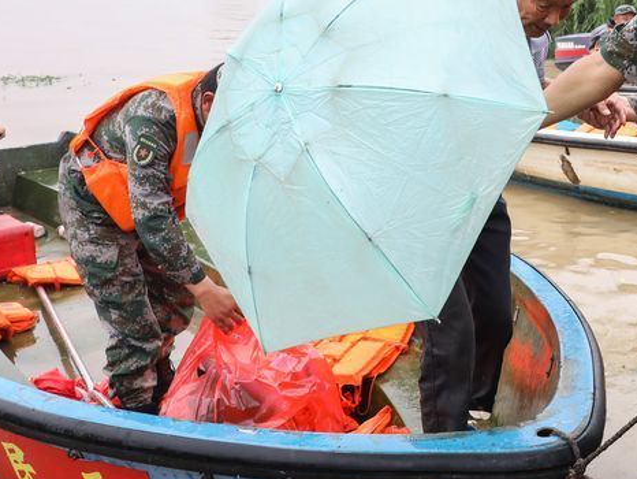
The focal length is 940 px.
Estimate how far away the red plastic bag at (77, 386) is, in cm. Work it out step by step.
Endpoints: (31, 378), (117, 406)
Physical size: about 37.0 cm
Apparent size = sqrt((117 - 31)^2 + (406 - 378)^2) = 90 px
Depth = focal length * physical size / apparent size = 940 * 37.0 / 90 = 386.4 cm
